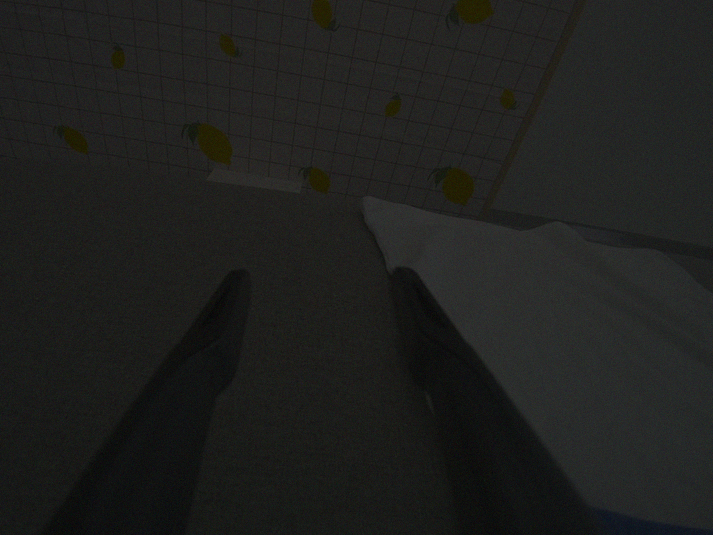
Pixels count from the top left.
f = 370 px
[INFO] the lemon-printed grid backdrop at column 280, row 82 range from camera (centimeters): 74.1
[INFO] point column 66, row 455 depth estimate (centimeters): 13.8
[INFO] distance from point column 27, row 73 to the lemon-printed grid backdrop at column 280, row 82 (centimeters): 57.7
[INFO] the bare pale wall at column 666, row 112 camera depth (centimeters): 100.3
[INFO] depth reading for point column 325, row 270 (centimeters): 27.0
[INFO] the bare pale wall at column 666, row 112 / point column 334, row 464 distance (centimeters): 127.3
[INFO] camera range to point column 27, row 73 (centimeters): 68.5
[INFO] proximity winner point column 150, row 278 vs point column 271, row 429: point column 271, row 429
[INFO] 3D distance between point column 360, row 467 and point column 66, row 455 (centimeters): 12.8
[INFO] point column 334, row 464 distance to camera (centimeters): 16.5
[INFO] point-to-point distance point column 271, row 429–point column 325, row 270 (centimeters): 12.7
